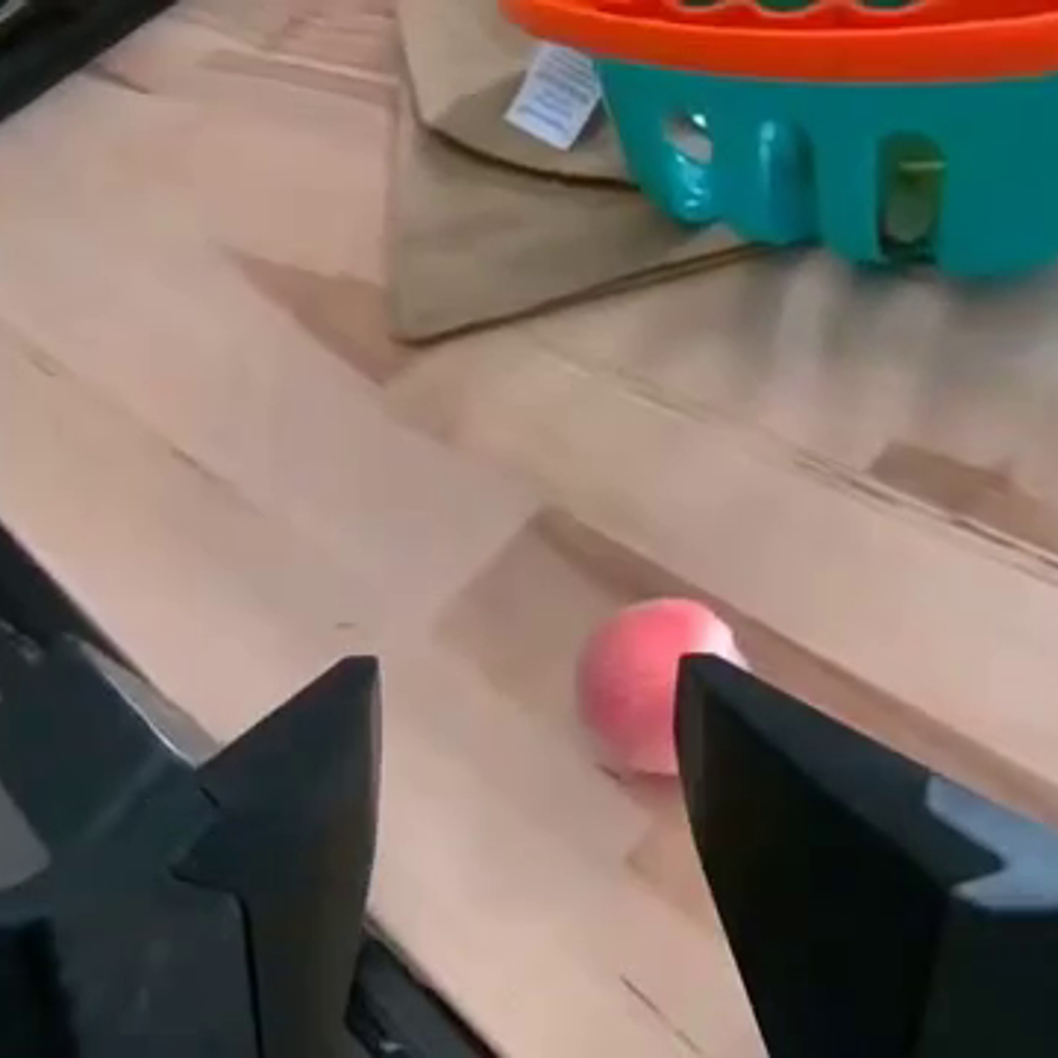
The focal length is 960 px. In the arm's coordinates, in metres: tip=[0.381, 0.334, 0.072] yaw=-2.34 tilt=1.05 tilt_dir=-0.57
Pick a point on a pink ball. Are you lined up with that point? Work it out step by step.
Pink ball: pixel (662, 630)
Going straight down, the gripper lands at: (658, 897)
Offset right in the image ≈ 0.010 m
Offset up in the image ≈ 0.037 m
Image right, in the arm's axes = (cos(yaw), sin(yaw)) = (cos(-2.34), sin(-2.34)) = (-0.696, -0.718)
Image up, in the arm's axes = (-sin(yaw), cos(yaw)) = (0.718, -0.696)
Move = offset right * image right + offset up * image up = 0.010 * (-0.696, -0.718) + 0.037 * (0.718, -0.696) = (0.020, -0.033) m
New position = tip + move = (0.381, 0.334) + (0.020, -0.033) = (0.401, 0.301) m
Distance to move = sqrt(0.020^2 + (-0.033)^2) = 0.039 m
Lined up (within 0.02 m)? 0.039 >= 0.02, so no
